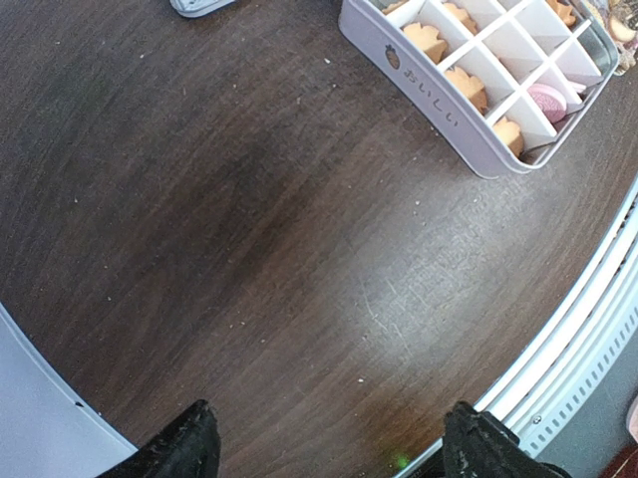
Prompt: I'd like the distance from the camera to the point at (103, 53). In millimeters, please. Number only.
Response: 211

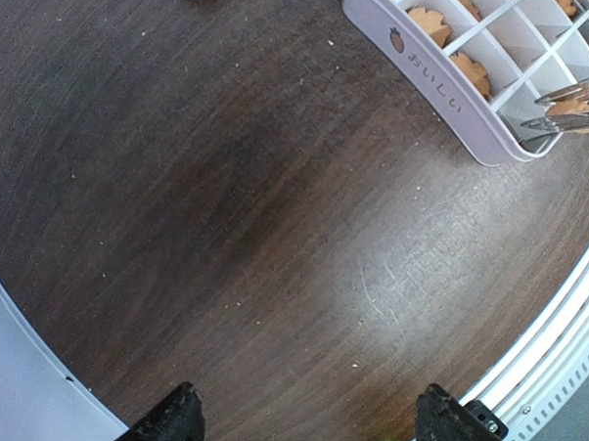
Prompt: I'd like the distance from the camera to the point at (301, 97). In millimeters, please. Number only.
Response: 225

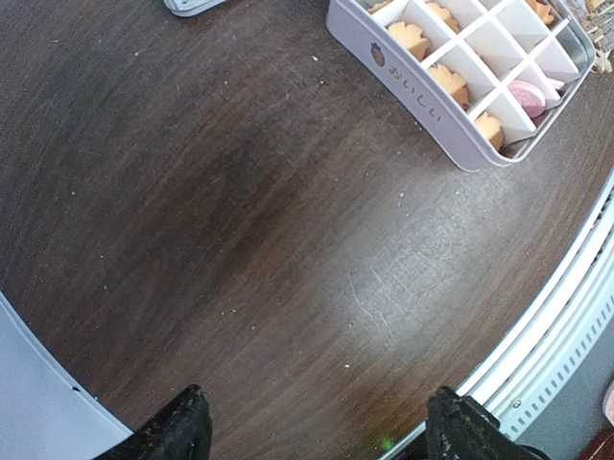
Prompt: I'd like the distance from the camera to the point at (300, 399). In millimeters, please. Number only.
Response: 250

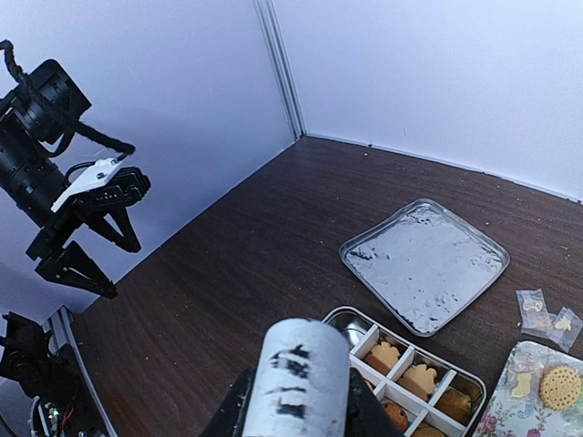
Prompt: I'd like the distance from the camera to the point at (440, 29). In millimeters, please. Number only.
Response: 428

